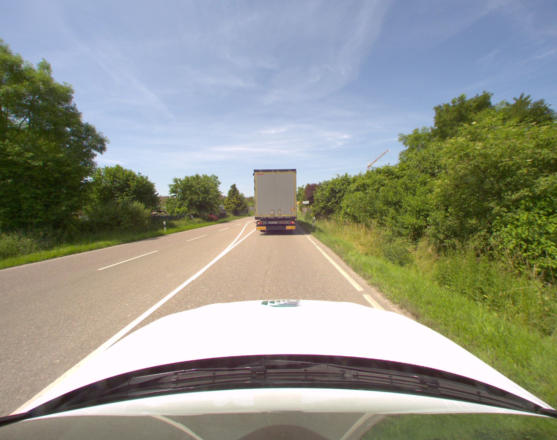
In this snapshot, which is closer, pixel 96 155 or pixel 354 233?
pixel 354 233

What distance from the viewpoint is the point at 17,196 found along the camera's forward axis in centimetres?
1104

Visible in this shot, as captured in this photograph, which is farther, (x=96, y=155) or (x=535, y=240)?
(x=96, y=155)

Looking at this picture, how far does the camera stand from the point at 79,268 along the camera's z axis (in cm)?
678

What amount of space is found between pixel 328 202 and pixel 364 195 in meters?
7.51

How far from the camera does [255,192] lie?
16.3 m

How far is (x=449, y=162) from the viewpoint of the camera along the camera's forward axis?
603cm

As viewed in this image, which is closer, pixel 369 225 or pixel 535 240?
pixel 535 240

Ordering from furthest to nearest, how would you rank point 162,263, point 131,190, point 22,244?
point 131,190 → point 22,244 → point 162,263

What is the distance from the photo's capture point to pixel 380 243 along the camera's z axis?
9640 millimetres

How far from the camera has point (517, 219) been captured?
16.8ft

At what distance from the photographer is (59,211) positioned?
11.9m

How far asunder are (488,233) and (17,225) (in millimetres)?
18413

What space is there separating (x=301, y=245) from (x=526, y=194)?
691 cm

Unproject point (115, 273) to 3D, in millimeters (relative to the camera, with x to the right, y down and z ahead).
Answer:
(-4144, 1346, 6116)

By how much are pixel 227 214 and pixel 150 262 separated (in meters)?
43.4

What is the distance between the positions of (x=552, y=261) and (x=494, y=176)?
10.7 feet

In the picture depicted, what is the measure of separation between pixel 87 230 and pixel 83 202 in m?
2.25

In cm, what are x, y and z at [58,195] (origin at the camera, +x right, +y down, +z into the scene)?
(-1165, -130, 1255)

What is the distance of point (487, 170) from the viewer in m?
6.84

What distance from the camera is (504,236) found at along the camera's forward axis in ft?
17.7

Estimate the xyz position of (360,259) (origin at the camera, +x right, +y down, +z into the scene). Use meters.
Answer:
(2.28, 1.07, 6.64)

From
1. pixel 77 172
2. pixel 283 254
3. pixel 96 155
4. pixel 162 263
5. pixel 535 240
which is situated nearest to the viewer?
pixel 535 240
